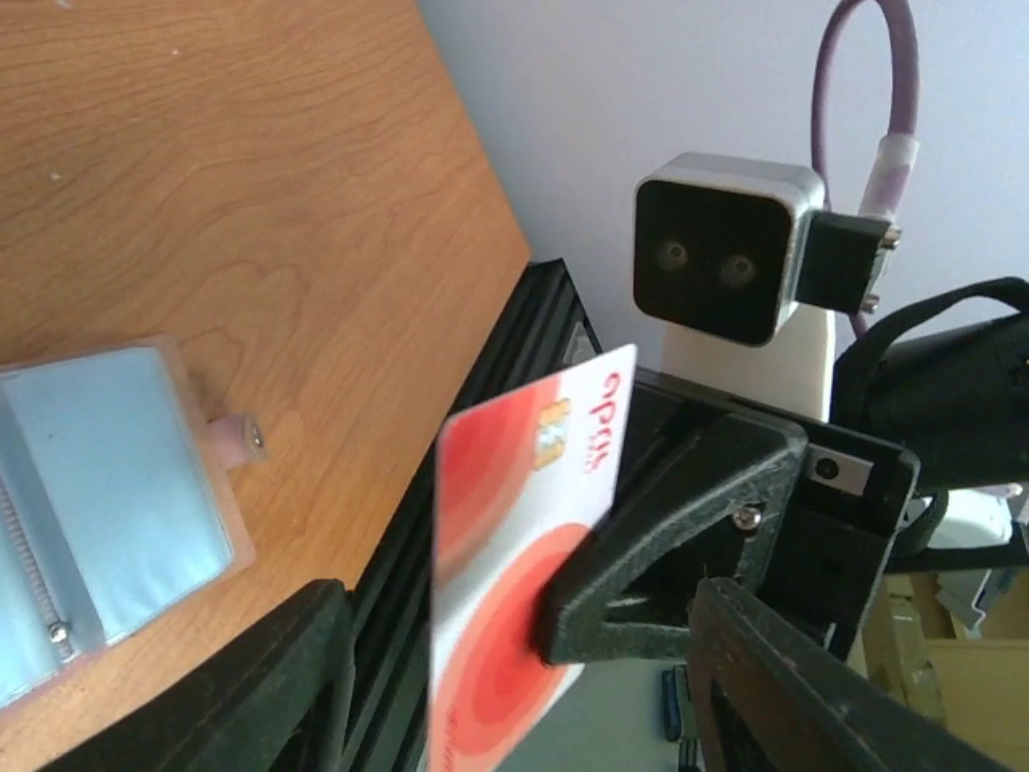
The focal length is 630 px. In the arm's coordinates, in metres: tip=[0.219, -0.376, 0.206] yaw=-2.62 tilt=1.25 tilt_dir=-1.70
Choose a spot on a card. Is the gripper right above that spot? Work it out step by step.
Card: pixel (526, 462)
Going straight down, the gripper lands at: (465, 620)
Error right in the picture ≈ -0.003 m
Error up in the picture ≈ 0.023 m
Picture right, in the arm's axes = (cos(yaw), sin(yaw)) = (cos(-2.62), sin(-2.62)) = (-0.867, -0.498)
Picture up, in the arm's axes = (-sin(yaw), cos(yaw)) = (0.498, -0.867)
Move = error right × picture right + error up × picture up = -0.003 × (-0.867, -0.498) + 0.023 × (0.498, -0.867) = (0.014, -0.018) m
Goal = tip + move = (0.219, -0.376) + (0.014, -0.018) = (0.233, -0.394) m
Distance to move = √(0.014² + (-0.018)²) = 0.023 m
Lined up (within 0.02 m)? 0.023 ≥ 0.02, so no
